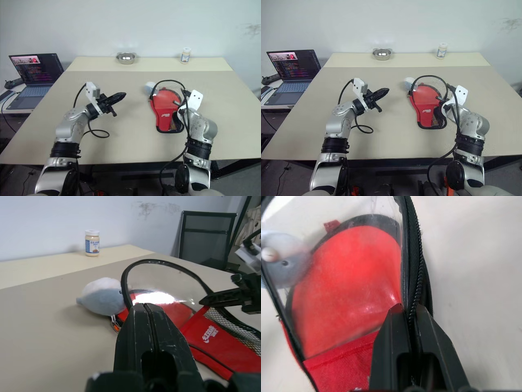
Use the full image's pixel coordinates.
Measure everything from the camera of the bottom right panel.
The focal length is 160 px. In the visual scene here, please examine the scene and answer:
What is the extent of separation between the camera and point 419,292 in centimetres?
8.3

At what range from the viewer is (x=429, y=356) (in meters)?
0.061

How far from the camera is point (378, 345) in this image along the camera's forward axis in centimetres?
6.5

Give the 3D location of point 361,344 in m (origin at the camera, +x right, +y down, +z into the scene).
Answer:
(-0.019, 0.034, 0.109)

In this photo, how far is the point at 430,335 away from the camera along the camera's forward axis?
0.067 metres

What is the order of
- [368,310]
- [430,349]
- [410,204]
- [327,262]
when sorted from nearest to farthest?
[430,349], [410,204], [368,310], [327,262]

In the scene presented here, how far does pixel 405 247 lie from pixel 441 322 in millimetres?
76

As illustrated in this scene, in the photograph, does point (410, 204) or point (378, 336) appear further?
point (410, 204)

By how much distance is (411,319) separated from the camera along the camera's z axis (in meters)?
0.076

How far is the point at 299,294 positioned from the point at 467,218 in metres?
0.190

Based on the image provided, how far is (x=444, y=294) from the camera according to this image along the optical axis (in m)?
0.142

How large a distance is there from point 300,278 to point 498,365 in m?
0.197

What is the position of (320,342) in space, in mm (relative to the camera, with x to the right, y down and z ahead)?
(-59, 40, 135)

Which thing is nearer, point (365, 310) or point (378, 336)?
point (378, 336)

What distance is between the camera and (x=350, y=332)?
0.126m

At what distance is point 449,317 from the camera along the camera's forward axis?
0.133 m

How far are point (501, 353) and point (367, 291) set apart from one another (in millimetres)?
107
